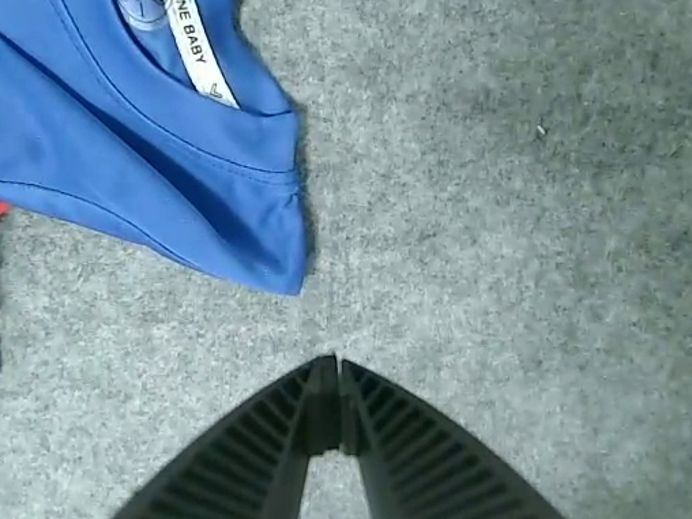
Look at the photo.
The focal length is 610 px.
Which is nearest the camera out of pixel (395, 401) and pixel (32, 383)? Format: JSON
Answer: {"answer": "pixel (395, 401)"}
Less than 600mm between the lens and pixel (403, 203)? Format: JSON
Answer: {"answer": true}
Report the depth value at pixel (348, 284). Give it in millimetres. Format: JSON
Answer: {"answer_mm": 233}
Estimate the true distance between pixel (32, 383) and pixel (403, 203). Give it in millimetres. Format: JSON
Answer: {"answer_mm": 166}
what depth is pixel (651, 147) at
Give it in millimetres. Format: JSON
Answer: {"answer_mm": 215}
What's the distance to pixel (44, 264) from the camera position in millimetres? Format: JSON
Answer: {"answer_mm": 244}
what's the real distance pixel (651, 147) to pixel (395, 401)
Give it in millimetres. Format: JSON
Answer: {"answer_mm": 156}
